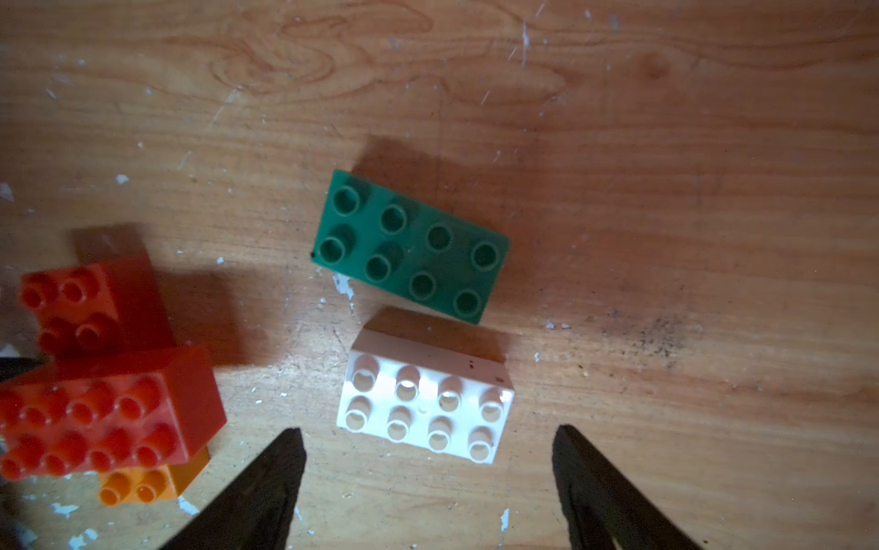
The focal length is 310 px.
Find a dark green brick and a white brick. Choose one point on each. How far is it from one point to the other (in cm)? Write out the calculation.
Dark green brick: at (411, 248), depth ~ 10.6 cm
White brick: at (428, 404), depth ~ 11.9 cm
Offset across the image ~ 5.6 cm
Depth offset = 11.9 - 10.6 = 1.3 cm
Total distance = sqrt(offset across the image**2 + depth offset**2) = sqrt(5.6**2 + 1.3**2) = 5.7 cm
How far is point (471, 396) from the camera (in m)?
0.118
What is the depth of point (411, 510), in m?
0.152
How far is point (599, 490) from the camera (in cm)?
7.5
